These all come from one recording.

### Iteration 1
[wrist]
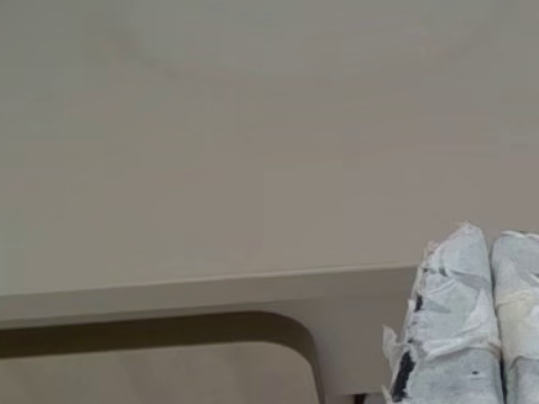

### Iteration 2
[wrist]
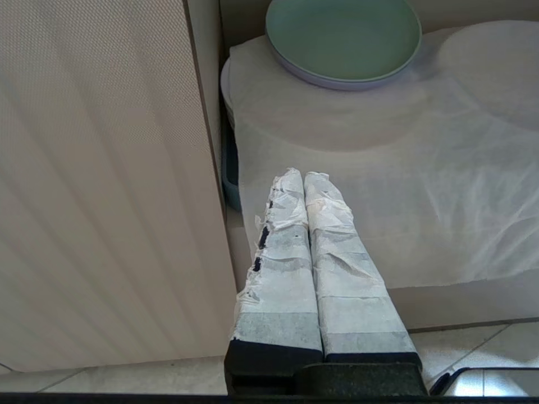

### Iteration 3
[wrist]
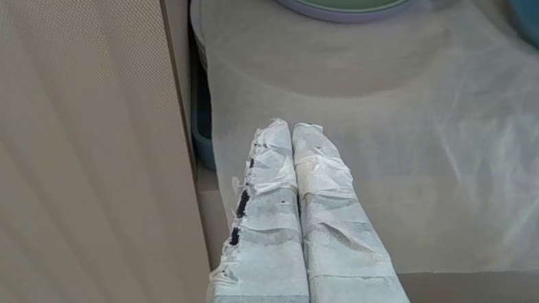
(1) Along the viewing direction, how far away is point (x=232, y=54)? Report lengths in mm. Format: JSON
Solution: {"result_mm": 384}
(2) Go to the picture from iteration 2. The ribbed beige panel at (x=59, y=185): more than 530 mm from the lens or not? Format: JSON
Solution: {"result": false}
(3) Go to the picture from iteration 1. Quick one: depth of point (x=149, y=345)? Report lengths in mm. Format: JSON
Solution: {"result_mm": 341}
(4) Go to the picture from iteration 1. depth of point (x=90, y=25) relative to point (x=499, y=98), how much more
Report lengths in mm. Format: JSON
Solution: {"result_mm": 89}
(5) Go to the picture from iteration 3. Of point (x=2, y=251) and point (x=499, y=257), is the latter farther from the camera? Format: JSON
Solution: {"result": true}
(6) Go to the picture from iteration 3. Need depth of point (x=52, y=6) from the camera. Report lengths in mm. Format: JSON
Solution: {"result_mm": 221}
